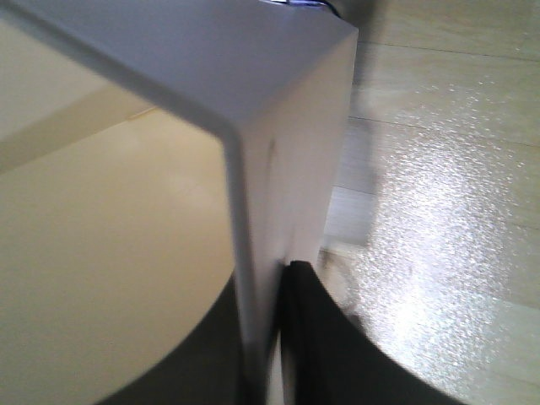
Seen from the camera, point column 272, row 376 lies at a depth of 4.4 in.
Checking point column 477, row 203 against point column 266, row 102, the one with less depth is point column 266, row 102.
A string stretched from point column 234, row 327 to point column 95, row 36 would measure 2.4 in.
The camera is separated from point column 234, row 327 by 3.2 in.
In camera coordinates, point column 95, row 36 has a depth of 3.0 in.
